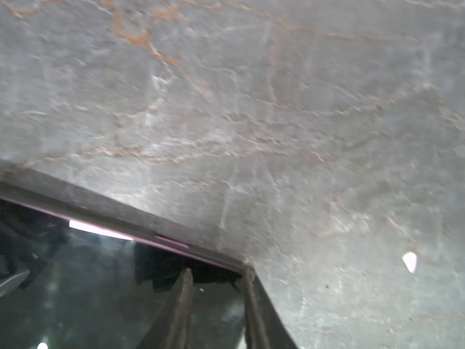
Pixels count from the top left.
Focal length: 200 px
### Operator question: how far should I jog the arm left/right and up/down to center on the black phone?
left 76 mm; up 6 mm

